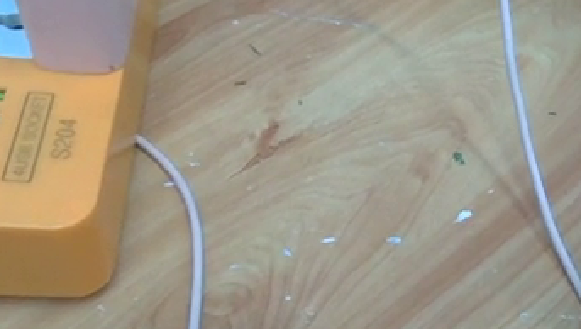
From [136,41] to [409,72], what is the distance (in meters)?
0.101

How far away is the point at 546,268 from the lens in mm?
227

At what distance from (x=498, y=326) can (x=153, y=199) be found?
115 millimetres

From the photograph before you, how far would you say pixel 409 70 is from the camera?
0.284m

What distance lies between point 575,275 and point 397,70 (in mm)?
105

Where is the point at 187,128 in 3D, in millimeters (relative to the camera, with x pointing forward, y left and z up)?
(260, 34, 12)

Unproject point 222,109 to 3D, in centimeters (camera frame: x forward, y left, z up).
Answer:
(26.6, 2.3, 1.8)

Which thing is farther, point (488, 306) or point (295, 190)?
point (295, 190)

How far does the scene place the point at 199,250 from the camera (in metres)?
0.225

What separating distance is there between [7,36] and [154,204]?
6.4 centimetres

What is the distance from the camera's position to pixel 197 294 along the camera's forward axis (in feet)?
0.709

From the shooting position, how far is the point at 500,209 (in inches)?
9.54

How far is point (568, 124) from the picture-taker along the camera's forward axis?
0.886ft

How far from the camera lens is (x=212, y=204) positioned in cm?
23.9

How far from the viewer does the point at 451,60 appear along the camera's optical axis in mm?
289

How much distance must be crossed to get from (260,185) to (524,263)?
90 mm

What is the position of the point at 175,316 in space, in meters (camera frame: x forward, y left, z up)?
(0.212, 0.033, -0.044)

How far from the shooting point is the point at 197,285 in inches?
8.57

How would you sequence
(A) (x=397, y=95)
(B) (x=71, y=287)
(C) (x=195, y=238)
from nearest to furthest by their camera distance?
(B) (x=71, y=287), (C) (x=195, y=238), (A) (x=397, y=95)

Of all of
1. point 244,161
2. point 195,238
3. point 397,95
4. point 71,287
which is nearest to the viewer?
point 71,287

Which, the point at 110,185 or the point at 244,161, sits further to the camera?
the point at 244,161

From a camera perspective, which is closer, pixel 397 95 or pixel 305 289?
pixel 305 289

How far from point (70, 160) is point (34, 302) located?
1.74 inches
